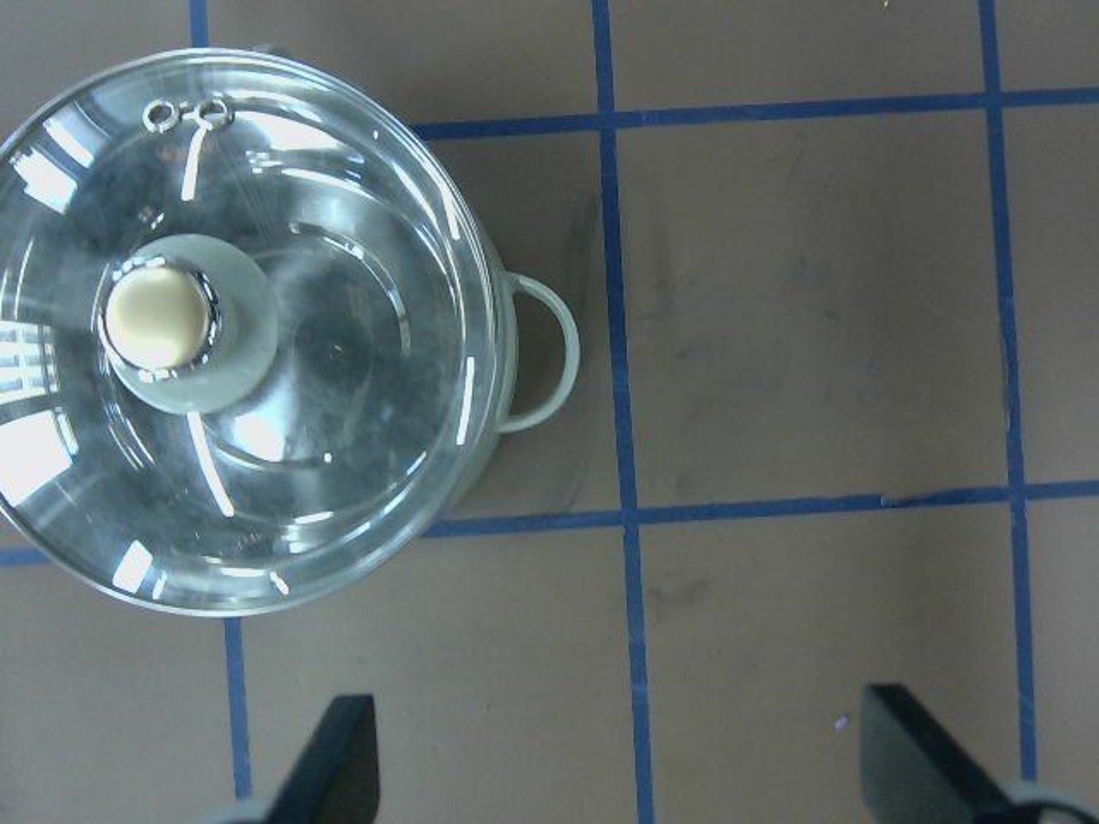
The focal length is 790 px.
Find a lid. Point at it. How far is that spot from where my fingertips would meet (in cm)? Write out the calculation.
Where the fingertips would meet: at (613, 705), depth ≈ 16.0 cm
Lid: at (327, 395), depth ≈ 40.8 cm
Forward = object depth − fingertip depth = 40.8 − 16.0 = 24.8 cm
Right of the fingertips ≈ -13.1 cm
Down from the fingertips ≈ -6.6 cm
Total distance = √(forward² + right² + down²) = √(24.8² + (-13.1)² + (-6.6)²) = 28.8 cm
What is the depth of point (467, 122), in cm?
47.4
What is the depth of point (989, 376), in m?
0.48
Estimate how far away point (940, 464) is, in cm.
48.1
